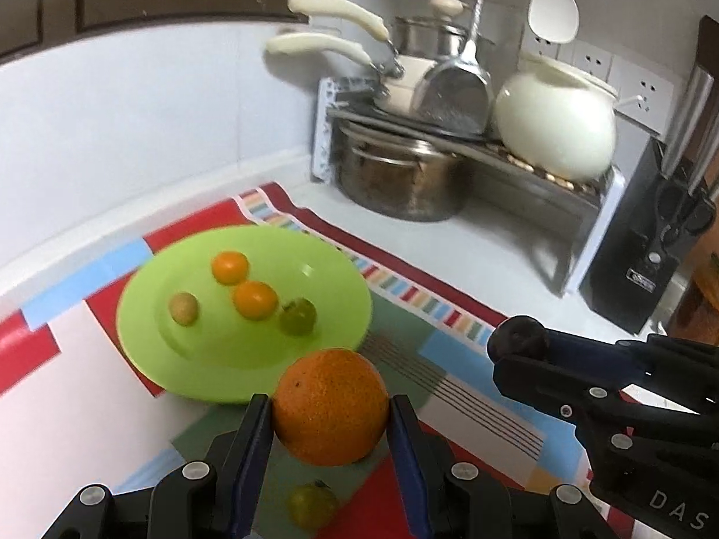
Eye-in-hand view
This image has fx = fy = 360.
> Of the large orange at (332, 397) and the green tomato at (312, 504), which object has the smaller physical size?
The green tomato.
> Which is it for the large orange at (332, 397) to reach the green tomato at (312, 504): farther from the camera, or closer to it?
Farther.
> is the large orange at (332, 397) down or up from the green tomato at (312, 504) in the photo? one word answer
Up.
